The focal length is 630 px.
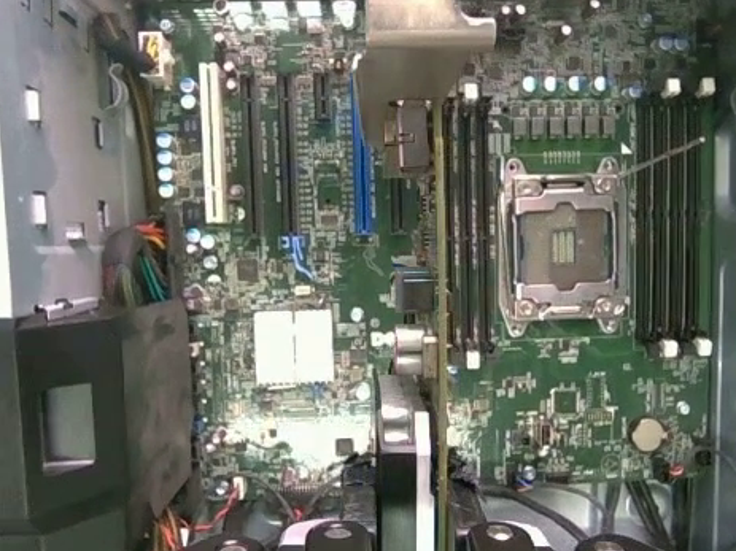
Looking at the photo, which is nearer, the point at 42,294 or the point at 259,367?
the point at 42,294

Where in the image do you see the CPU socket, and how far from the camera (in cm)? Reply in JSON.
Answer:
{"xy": [566, 246], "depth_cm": 36.3}

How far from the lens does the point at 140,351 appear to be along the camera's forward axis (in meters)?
0.265

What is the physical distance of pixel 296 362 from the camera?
35.7cm

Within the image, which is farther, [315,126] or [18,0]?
[315,126]

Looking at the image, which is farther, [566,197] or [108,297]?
[566,197]

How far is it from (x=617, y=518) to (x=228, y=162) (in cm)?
32.8

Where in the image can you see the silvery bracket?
[410, 40]

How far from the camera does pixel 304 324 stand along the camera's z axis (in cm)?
35.6

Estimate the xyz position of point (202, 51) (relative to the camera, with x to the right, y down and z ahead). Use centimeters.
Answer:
(-9.2, -12.5, 35.3)

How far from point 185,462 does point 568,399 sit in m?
0.222

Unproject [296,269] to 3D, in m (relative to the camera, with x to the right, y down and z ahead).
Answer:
(-0.041, -0.004, 0.360)

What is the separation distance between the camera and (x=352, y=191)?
36.0 cm

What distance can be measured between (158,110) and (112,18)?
6.6cm

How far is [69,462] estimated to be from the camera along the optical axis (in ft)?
0.756

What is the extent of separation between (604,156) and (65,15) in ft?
0.934

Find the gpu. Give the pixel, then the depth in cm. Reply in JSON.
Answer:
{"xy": [407, 461], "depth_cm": 12.9}

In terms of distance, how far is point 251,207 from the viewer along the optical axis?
1.152 feet

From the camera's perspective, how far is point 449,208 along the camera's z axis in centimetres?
36.0

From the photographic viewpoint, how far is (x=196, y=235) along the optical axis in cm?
35.0
